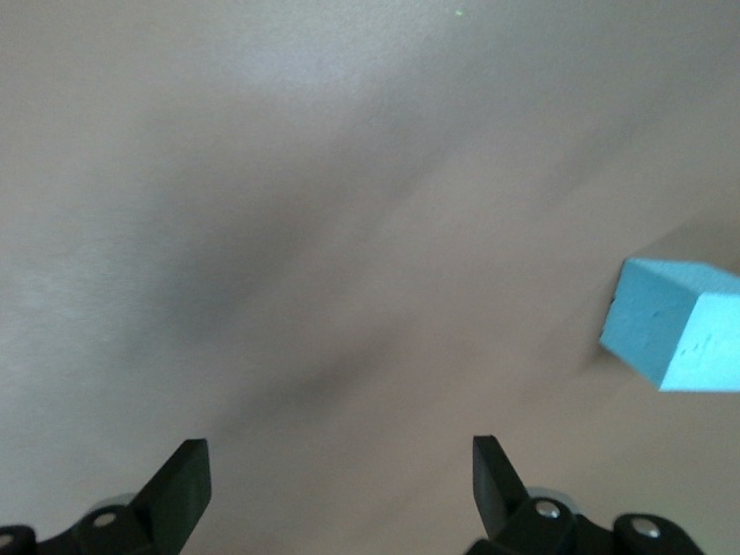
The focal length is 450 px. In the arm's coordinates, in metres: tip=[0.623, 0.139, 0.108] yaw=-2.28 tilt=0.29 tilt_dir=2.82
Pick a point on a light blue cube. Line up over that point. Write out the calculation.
Light blue cube: pixel (676, 324)
Where the gripper would land: (331, 310)
Offset right in the picture ~ 0.187 m
Offset up in the picture ~ 0.001 m
Picture right, in the arm's axes = (cos(yaw), sin(yaw)) = (cos(-2.28), sin(-2.28)) = (-0.651, -0.759)
Picture up, in the arm's axes = (-sin(yaw), cos(yaw)) = (0.759, -0.651)
Move = offset right * picture right + offset up * picture up = 0.187 * (-0.651, -0.759) + 0.001 * (0.759, -0.651) = (-0.121, -0.143) m
Target = tip + move = (0.623, 0.139) + (-0.121, -0.143) = (0.502, -0.004) m
Distance to move = sqrt((-0.121)**2 + (-0.143)**2) = 0.187 m
Lined up before moving (within 0.02 m)? 0.187 >= 0.02, so no
